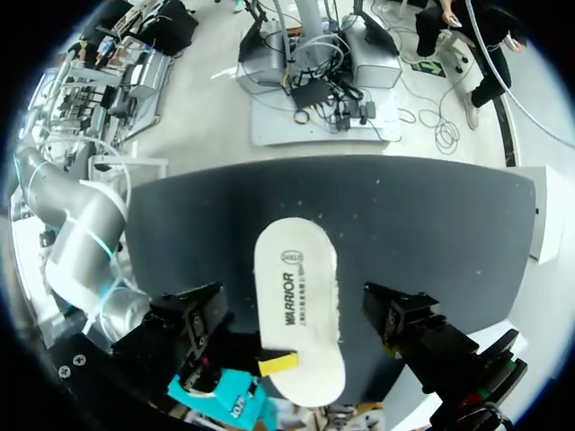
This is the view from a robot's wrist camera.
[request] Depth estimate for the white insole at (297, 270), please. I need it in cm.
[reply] 15.0 cm
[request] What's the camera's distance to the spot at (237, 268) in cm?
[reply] 33.7 cm
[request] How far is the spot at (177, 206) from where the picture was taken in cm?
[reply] 35.0 cm
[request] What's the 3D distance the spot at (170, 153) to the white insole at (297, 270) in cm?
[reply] 151.5 cm
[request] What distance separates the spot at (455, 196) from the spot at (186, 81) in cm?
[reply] 180.5 cm
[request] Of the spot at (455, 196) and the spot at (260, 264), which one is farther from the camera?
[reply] the spot at (455, 196)
